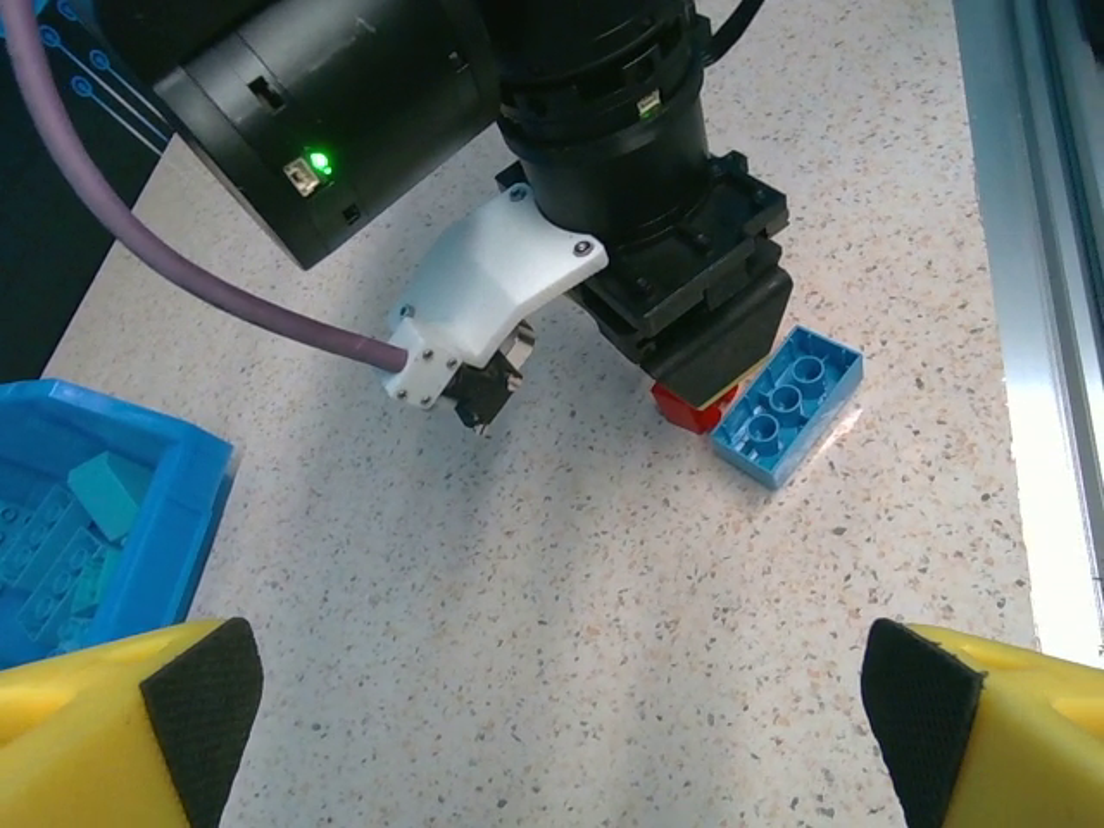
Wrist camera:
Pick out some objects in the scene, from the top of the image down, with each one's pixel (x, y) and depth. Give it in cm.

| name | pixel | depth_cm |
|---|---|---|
| blue toy brick | [778, 420] | 27.8 |
| blue plastic bin | [47, 428] | 38.4 |
| blue toy brick | [112, 489] | 40.3 |
| blue toy brick | [14, 518] | 47.2 |
| teal toy brick | [83, 602] | 38.6 |

